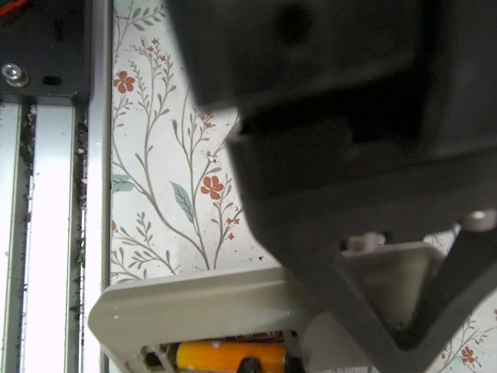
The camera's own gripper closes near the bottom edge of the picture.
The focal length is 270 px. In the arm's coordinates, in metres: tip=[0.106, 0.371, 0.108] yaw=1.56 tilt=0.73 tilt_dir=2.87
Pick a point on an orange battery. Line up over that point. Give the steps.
Orange battery: at (200, 355)
Where the gripper would land: (267, 372)
Error right in the picture ≈ -0.023 m
Error up in the picture ≈ 0.005 m
Picture right, in the arm's axes = (cos(yaw), sin(yaw)) = (cos(1.56), sin(1.56)) = (0.011, 1.000)
Picture up, in the arm's axes = (-sin(yaw), cos(yaw)) = (-1.000, 0.011)
Move = error right × picture right + error up × picture up = -0.023 × (0.011, 1.000) + 0.005 × (-1.000, 0.011) = (-0.005, -0.023) m
Goal = tip + move = (0.106, 0.371) + (-0.005, -0.023) = (0.101, 0.348) m
Distance to move = √((-0.005)² + (-0.023)²) = 0.024 m
Already lined up (within 0.02 m)? 0.024 ≥ 0.02, so no
